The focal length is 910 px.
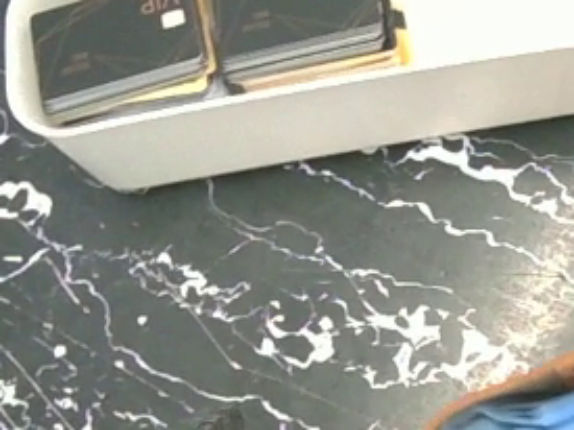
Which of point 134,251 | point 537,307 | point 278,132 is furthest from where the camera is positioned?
point 134,251

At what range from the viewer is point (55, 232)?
0.56m

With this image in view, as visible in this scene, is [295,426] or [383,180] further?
[383,180]

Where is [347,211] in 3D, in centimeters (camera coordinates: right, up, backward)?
(3.5, 0.1, -51.4)

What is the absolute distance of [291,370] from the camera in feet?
1.60

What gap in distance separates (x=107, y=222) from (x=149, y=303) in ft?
0.19

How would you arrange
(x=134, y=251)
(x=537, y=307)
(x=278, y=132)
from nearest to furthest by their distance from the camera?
1. (x=537, y=307)
2. (x=278, y=132)
3. (x=134, y=251)

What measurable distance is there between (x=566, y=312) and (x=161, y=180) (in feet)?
0.79

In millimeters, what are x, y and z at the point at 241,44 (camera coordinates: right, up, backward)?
(-21, 87, -499)

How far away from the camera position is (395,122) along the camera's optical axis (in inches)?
19.46

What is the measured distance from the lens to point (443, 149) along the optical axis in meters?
0.51

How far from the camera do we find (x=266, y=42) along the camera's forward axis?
1.629ft

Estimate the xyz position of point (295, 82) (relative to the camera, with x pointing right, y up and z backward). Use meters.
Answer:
(0.007, 0.069, -0.498)

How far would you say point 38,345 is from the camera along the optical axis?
1.751 feet

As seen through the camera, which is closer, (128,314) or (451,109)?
(451,109)

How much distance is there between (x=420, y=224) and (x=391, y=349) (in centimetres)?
7.3

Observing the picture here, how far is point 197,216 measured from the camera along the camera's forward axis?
0.54 m

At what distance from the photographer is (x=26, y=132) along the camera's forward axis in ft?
1.93

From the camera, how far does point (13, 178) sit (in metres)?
0.58

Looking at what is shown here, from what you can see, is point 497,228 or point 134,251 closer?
point 497,228

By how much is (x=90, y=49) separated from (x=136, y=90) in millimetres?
33

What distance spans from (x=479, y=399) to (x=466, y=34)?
1.293 feet

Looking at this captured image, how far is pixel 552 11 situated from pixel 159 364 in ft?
0.98
